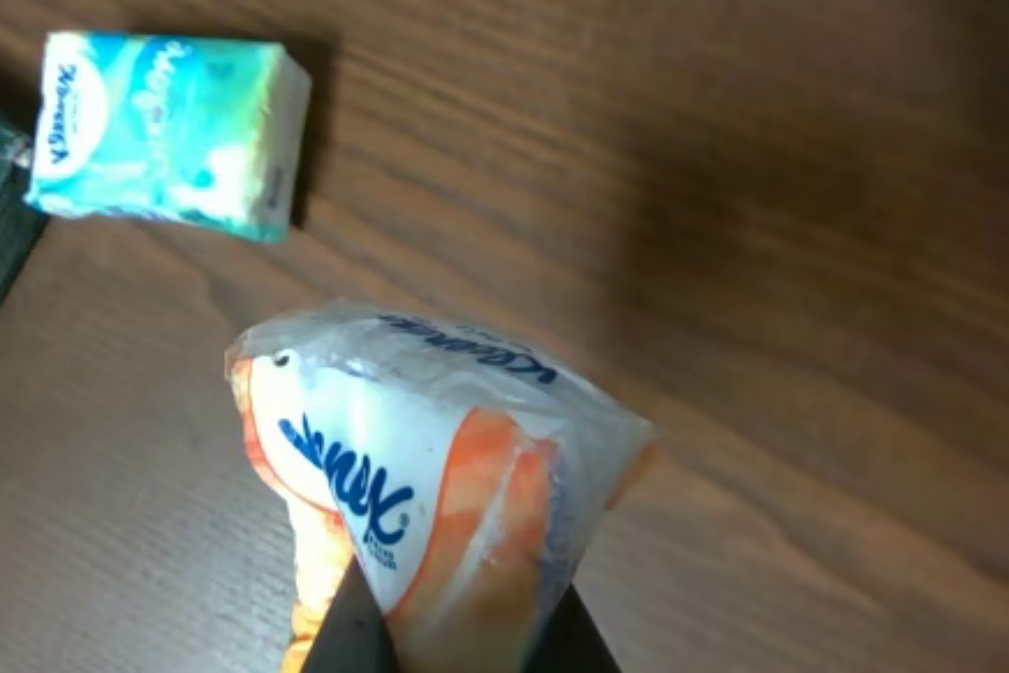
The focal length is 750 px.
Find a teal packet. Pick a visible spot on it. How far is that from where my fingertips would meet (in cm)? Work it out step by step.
Where the fingertips would meet: at (429, 606), depth ≈ 9.5 cm
Teal packet: at (172, 112), depth ≈ 20.4 cm
Forward = object depth − fingertip depth = 20.4 − 9.5 = 10.9 cm
Right of the fingertips ≈ -7.0 cm
Down from the fingertips ≈ -9.5 cm
Straight-line distance = √(forward² + right² + down²) = √(10.9² + (-7.0)² + (-9.5)²) = 16.1 cm
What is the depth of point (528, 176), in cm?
21.7
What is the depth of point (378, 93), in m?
0.227
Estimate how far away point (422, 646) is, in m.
0.065
